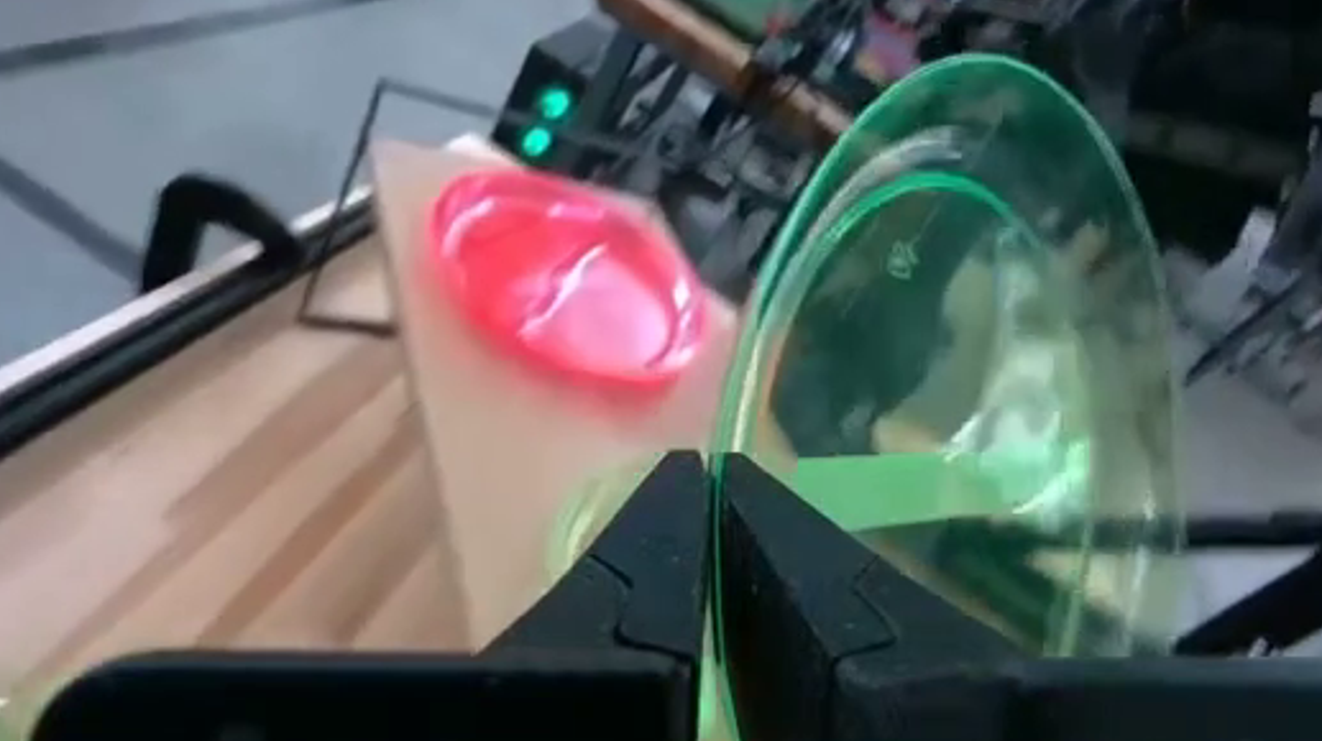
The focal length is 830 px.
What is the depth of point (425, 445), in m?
0.33
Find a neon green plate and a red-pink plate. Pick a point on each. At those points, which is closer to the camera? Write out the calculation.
Neon green plate: at (970, 341), depth ≈ 16.4 cm
Red-pink plate: at (571, 277), depth ≈ 44.0 cm
Compare the depths: 16.4 < 44.0
Closer: neon green plate
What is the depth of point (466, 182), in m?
0.44
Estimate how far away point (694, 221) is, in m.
2.51
